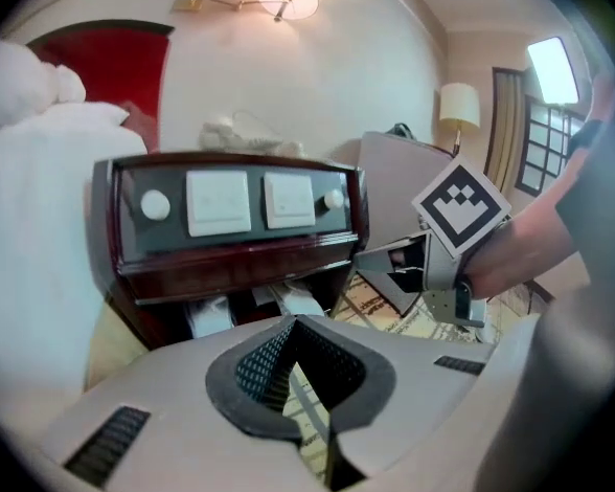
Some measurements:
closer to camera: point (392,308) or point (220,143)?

point (220,143)

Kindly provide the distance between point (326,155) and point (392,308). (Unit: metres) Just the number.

0.825

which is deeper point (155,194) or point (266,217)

point (266,217)

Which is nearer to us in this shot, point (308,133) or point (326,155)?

point (308,133)

